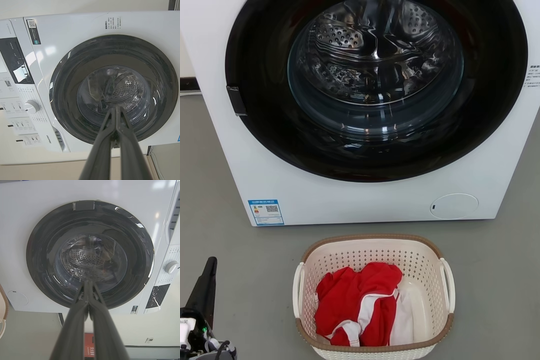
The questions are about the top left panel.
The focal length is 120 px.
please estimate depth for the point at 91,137 That's 55.2 centimeters.
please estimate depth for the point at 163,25 That's 33.2 centimeters.
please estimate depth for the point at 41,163 That's 126.9 centimeters.
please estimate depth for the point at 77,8 That's 62.6 centimeters.
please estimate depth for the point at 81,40 That's 39.3 centimeters.
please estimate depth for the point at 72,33 That's 38.8 centimeters.
